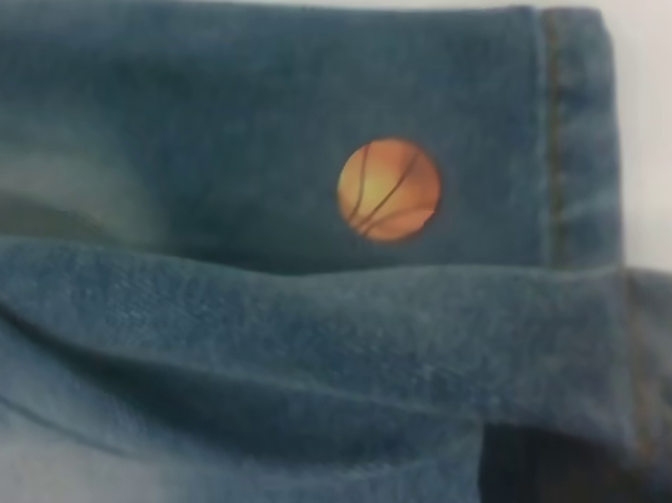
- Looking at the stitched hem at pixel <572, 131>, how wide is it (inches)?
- approx. 0.7in
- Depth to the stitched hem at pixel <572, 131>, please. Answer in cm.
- approx. 24.5cm
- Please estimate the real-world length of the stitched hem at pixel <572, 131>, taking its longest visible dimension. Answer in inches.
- approx. 2.9in
